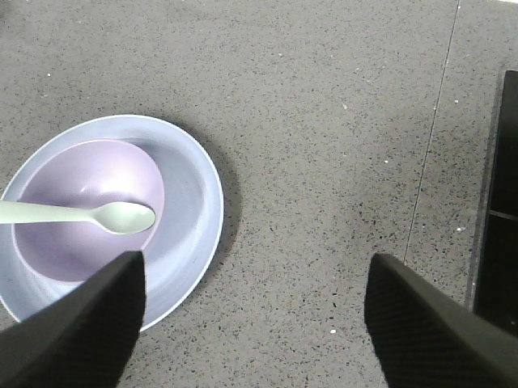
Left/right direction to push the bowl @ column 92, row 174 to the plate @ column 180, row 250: right.
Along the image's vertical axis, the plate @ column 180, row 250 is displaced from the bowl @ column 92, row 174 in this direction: down.
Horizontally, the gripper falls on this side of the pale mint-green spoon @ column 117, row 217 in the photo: right
